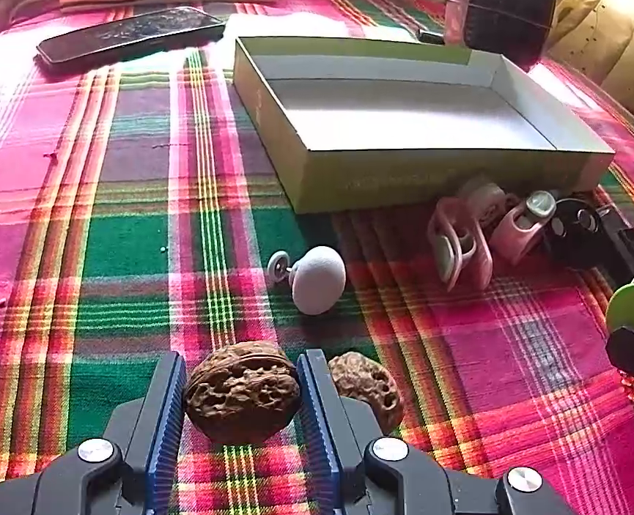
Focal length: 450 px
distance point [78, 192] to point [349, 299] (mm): 140
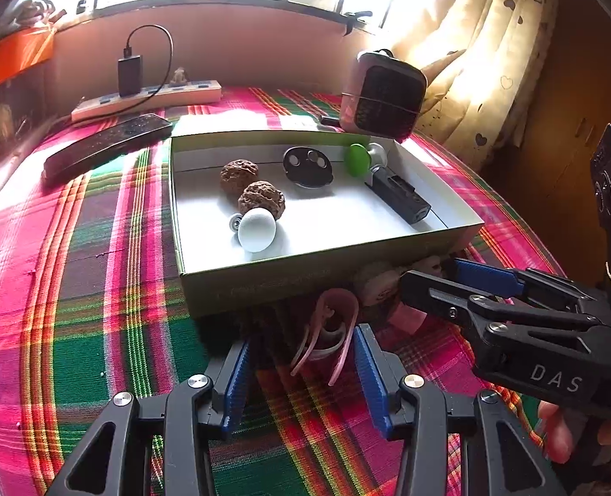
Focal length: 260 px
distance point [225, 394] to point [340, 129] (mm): 370
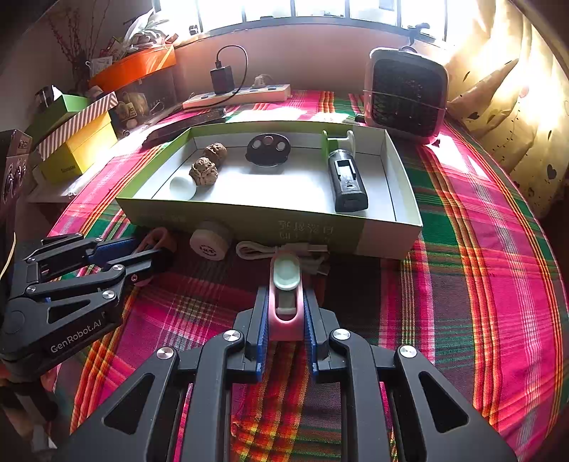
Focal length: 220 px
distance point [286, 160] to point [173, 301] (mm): 163
